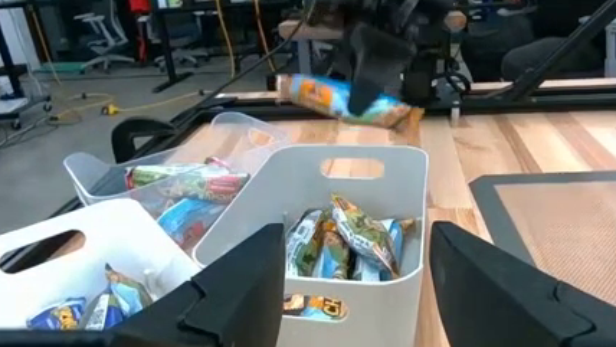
In this image, the depth of the spot at x=390, y=22 is roughly 17in.
In this image, the depth of the spot at x=258, y=147 is roughly 26in.
In this image, the depth of the spot at x=242, y=265 is roughly 3in.
In this image, the depth of the spot at x=392, y=333 is roughly 10in.
In this image, the depth of the spot at x=487, y=246 is roughly 4in.
